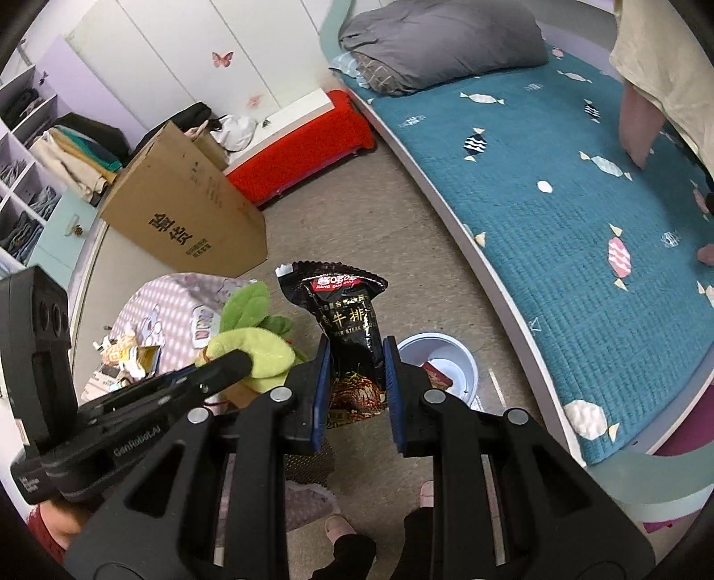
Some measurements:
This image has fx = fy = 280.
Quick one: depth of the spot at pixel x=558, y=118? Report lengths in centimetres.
Approximately 61.3 cm.

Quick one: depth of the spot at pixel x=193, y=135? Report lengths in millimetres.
Approximately 1063 mm.

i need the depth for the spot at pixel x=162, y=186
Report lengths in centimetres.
Approximately 84.9 cm.

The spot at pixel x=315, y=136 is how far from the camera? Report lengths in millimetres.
Approximately 1268 mm.

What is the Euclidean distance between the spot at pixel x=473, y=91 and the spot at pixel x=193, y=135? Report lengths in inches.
Approximately 50.4 in.

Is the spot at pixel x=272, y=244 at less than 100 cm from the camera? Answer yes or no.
No.

